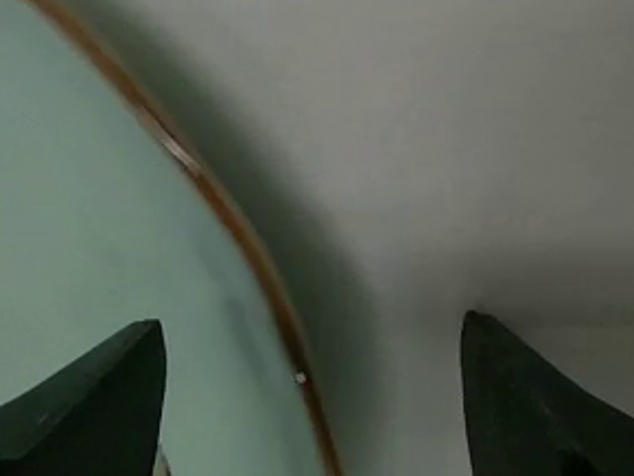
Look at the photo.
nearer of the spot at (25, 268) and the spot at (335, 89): The spot at (335, 89)
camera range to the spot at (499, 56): 12.4 centimetres
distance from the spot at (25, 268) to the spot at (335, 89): 10.9 centimetres
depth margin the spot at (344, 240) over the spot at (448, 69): 2.7 centimetres
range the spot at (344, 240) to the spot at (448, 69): 4.0 centimetres
